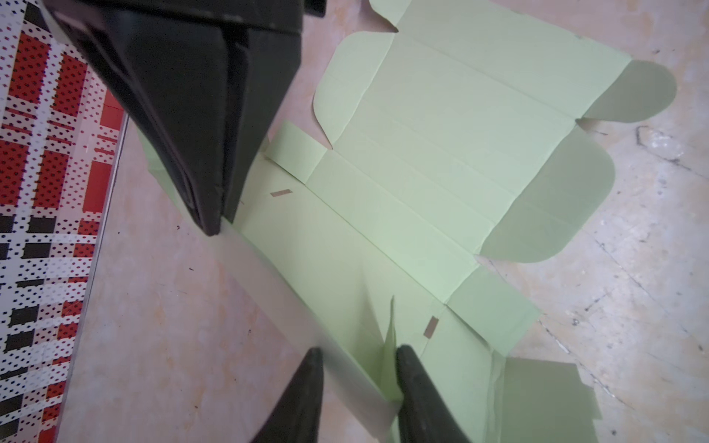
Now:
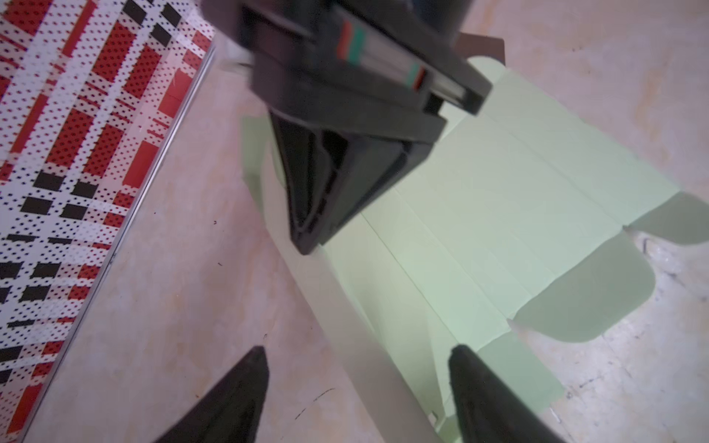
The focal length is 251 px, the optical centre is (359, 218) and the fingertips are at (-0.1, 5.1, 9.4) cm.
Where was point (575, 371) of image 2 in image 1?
[578, 294]
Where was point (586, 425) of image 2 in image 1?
[598, 349]
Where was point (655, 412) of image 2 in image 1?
[673, 319]
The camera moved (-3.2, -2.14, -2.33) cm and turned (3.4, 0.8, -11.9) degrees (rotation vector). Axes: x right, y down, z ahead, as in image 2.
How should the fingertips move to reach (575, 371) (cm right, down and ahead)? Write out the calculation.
Match in image 1: (578, 294)
Lens distortion: small
Corrected for the turn = (578, 294) rotated by (-3.4, -0.8, 11.9) degrees = (555, 354)
Shift in x = 555 - 575 = -20 px
Pixels from centre = 555 - 359 = 196 px
Depth = (focal length · move right - pixels from centre · move ahead) / shift = (251 · (-3.2) - 196 · (-2.33)) / (-20) = (-803.2 - (-456.68)) / (-20) = -346.52 / (-20) = 17.3 cm
Right of the camera ≈ 14.9 cm
Down from the camera ≈ 9.9 cm
Offset = (right, down, depth) - fingertips = (14.9, 9.9, 17.3) - (-0.1, 5.1, 9.4) = (15.0, 4.8, 7.9) cm
Between the fingers? no
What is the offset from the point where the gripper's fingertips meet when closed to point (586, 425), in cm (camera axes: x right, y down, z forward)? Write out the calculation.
Match in image 1: (598, 349)
Lens distortion: small
Corrected for the turn = (598, 349) rotated by (-3.4, -0.8, 11.9) degrees = (566, 415)
Shift in x = 566 - 586 = -20 px
Pixels from centre = 566 - 359 = 207 px
Depth = (focal length · move right - pixels from centre · move ahead) / shift = (251 · (-3.2) - 207 · (-2.33)) / (-20) = (-803.2 - (-482.31)) / (-20) = -320.89 / (-20) = 16.0 cm
Right of the camera ≈ 14.5 cm
Down from the camera ≈ 12.4 cm
Offset = (right, down, depth) - fingertips = (14.5, 12.4, 16.0) - (-0.1, 5.1, 9.4) = (14.6, 7.3, 6.6) cm
Between the fingers? no
